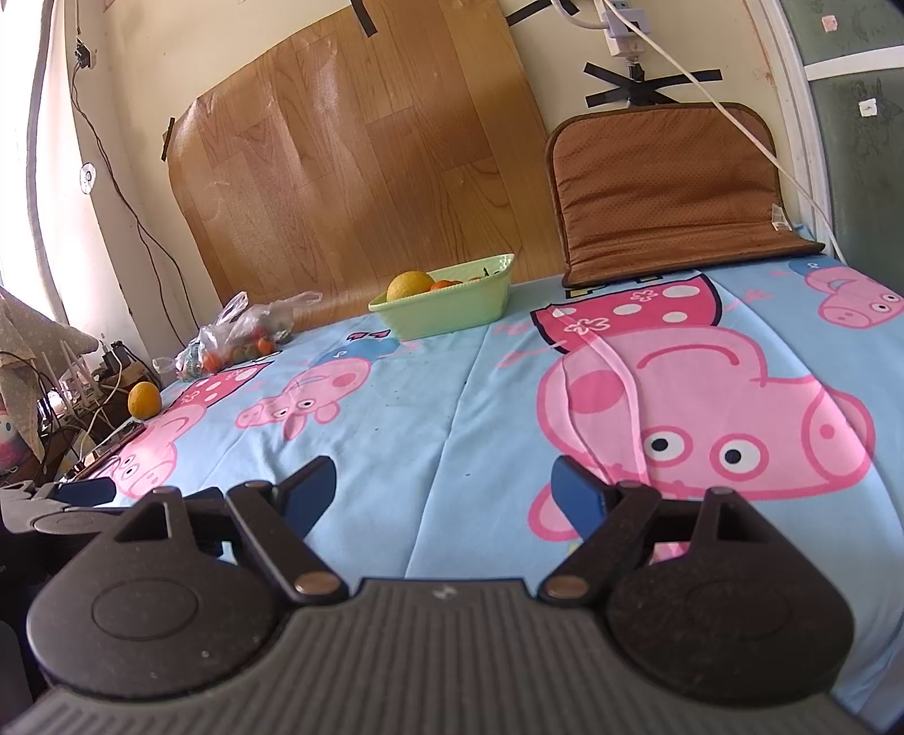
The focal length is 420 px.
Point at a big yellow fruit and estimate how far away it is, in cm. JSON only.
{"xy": [412, 281], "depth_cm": 40.9}
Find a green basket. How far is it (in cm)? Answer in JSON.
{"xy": [466, 305], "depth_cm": 36.7}
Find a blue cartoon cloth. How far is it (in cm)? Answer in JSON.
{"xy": [757, 379], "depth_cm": 17.5}
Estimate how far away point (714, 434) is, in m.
0.158
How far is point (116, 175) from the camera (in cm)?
57.2
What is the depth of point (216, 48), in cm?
47.0
